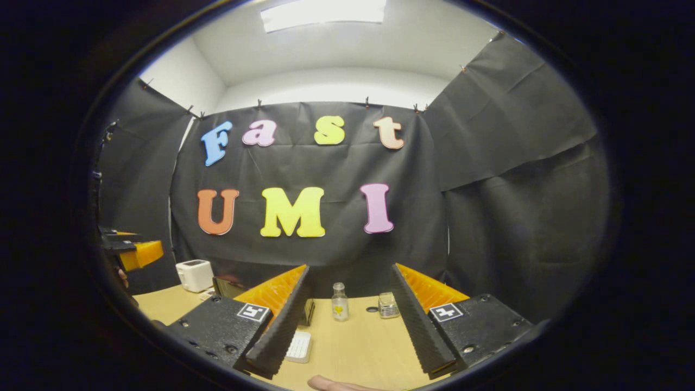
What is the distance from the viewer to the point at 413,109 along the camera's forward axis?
1117mm

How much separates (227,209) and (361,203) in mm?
762

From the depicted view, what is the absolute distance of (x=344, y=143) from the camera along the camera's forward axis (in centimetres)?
101.1

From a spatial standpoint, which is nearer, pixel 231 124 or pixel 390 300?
pixel 390 300

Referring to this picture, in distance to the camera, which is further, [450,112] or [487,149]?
[450,112]

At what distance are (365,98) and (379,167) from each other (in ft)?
2.325

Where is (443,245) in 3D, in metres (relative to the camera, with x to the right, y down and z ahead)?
(0.564, 0.313, 0.899)

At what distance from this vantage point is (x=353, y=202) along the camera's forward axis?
0.939 meters

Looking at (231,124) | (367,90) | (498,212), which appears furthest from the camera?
(367,90)

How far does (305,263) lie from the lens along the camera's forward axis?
32.89 inches

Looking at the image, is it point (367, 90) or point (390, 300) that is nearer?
point (390, 300)

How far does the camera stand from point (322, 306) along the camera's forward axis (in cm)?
64.3

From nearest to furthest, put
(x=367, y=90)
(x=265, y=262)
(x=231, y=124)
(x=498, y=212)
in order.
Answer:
(x=498, y=212) < (x=265, y=262) < (x=231, y=124) < (x=367, y=90)

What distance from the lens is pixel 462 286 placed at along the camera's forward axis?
69.4 cm

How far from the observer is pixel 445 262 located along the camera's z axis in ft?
2.895

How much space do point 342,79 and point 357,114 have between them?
0.725 m

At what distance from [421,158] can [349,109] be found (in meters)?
0.613

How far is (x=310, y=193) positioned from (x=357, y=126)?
0.576m

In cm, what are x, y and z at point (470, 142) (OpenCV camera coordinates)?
(63.3, -33.4, 70.2)

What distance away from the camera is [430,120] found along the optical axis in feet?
3.359

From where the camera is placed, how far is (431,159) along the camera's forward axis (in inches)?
40.12

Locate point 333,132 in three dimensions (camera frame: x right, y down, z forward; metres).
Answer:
(-0.093, -0.469, 1.013)

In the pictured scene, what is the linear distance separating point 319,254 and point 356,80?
1.742 m
